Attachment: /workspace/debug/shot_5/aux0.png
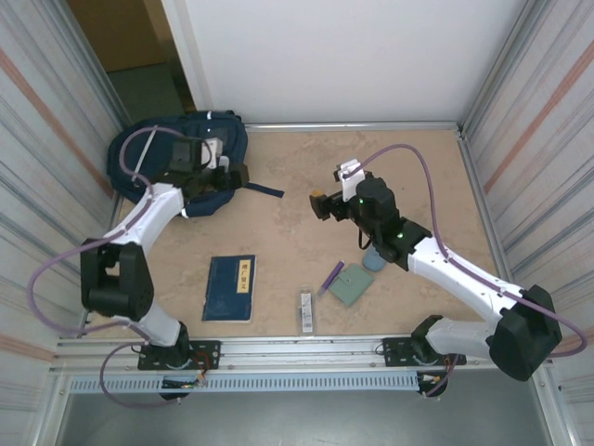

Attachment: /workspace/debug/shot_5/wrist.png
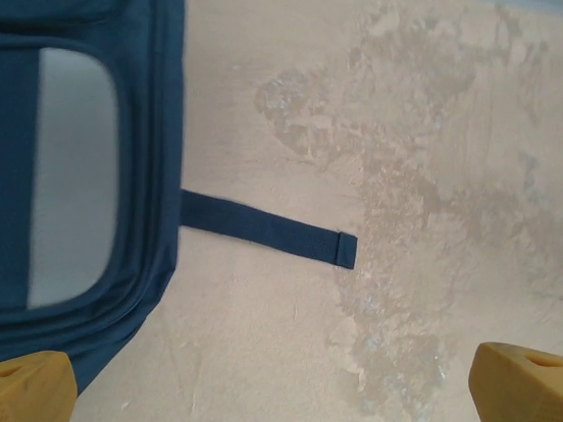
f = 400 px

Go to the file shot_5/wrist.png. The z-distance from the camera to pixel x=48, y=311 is 6.0 inches.
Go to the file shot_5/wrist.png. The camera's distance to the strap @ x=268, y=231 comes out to 10.8 inches.
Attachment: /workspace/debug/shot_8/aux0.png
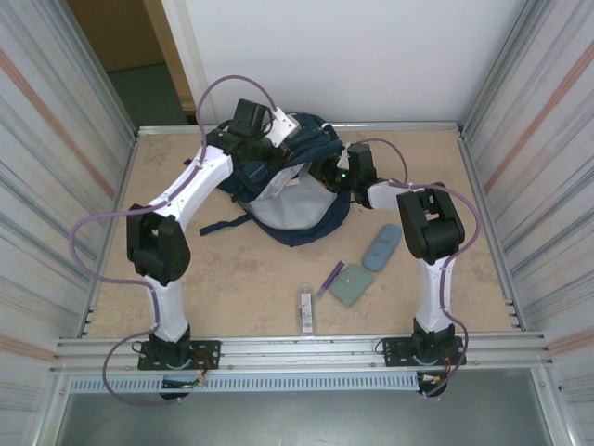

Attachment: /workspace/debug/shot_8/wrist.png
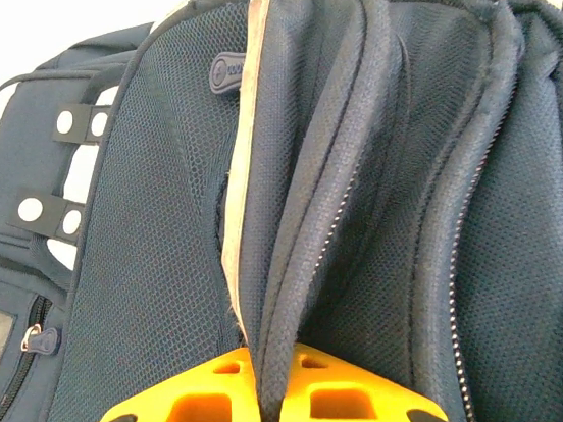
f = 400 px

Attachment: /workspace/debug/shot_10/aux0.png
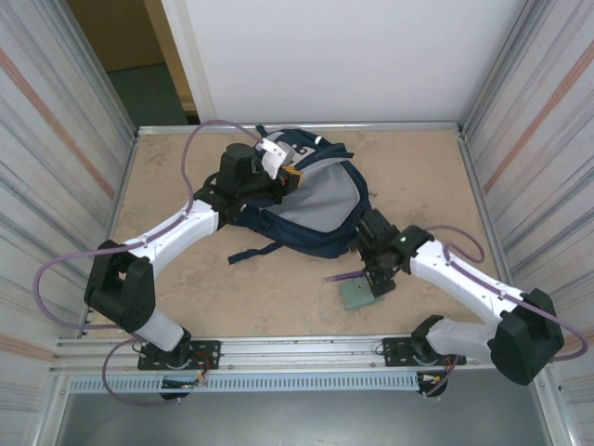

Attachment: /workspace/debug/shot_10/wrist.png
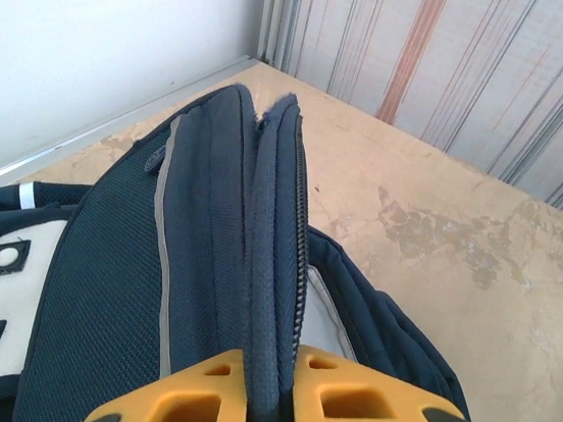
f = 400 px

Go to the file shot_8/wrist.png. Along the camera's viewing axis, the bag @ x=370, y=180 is 3.3 inches out.
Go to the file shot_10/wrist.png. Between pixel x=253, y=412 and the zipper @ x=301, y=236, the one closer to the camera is pixel x=253, y=412.
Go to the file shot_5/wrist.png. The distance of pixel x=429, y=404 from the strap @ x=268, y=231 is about 6.7 inches.
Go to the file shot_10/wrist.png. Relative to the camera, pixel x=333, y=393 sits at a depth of 2.8 inches.
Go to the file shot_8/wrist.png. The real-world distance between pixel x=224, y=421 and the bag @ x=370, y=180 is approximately 2.1 inches.
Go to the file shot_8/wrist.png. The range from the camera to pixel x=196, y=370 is 3.1 inches.
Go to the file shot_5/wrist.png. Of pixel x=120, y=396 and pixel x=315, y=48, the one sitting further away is pixel x=315, y=48.
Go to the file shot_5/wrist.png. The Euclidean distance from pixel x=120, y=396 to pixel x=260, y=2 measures 12.1 inches.
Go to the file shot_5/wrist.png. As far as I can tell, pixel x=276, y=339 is 10.1 inches from the camera.
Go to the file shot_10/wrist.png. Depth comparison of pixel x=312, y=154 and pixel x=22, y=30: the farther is pixel x=312, y=154.
